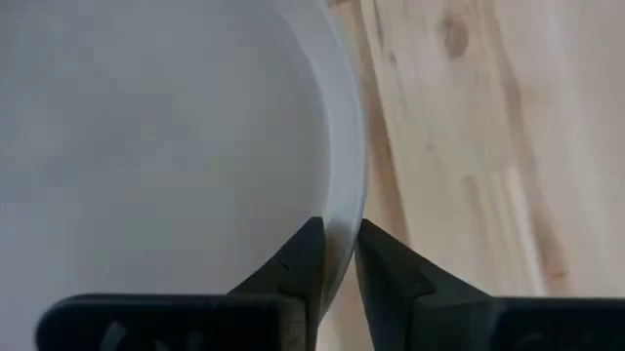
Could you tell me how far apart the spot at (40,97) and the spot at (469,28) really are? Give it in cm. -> Around 26.8 cm, point to point.
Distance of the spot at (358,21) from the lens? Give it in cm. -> Looks like 26.7 cm.
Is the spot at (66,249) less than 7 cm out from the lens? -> No
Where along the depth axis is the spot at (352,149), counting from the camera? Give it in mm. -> The spot at (352,149) sits about 100 mm away.
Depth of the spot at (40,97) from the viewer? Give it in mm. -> I'd estimate 118 mm.
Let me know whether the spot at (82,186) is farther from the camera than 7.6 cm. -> Yes
